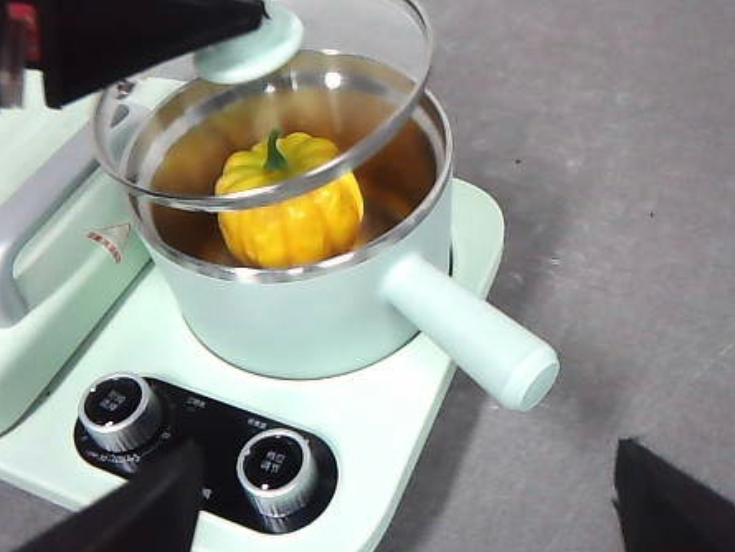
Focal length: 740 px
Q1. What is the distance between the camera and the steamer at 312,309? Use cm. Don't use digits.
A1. Thirty-three centimetres.

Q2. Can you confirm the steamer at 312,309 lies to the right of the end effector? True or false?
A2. False.

